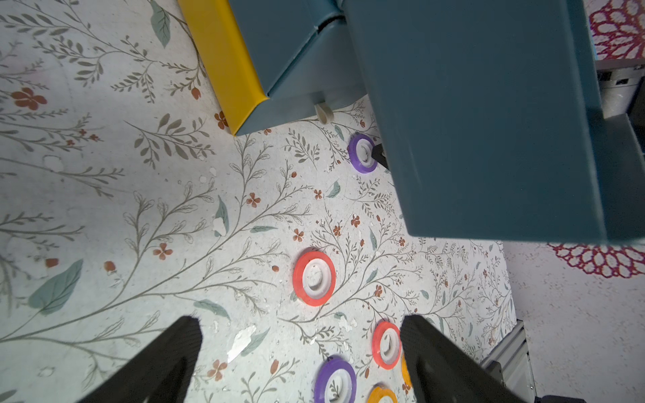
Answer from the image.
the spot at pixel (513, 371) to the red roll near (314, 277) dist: 62.0 centimeters.
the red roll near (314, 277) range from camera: 25.3 centimeters.
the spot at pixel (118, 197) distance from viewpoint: 16.9 centimeters.
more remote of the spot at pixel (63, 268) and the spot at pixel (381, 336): The spot at pixel (381, 336).
